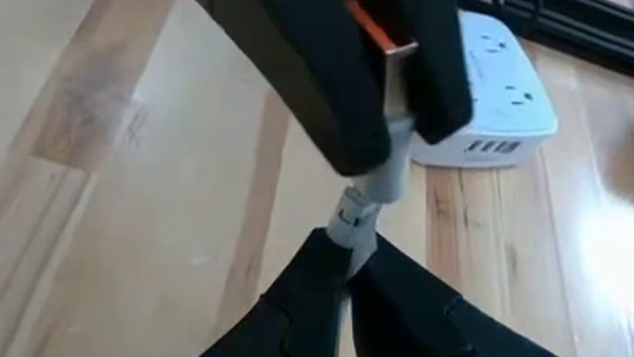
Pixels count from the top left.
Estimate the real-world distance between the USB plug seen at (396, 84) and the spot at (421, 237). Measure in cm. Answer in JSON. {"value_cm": 26.1}
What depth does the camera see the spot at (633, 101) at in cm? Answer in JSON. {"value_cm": 46.4}
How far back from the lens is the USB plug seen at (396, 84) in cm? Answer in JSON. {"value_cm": 7.0}
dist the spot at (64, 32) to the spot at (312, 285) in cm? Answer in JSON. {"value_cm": 30.1}
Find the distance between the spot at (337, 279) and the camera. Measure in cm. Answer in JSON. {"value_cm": 8.2}
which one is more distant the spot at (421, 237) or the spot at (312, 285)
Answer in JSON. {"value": "spot at (421, 237)"}
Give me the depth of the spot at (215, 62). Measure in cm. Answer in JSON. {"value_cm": 34.2}
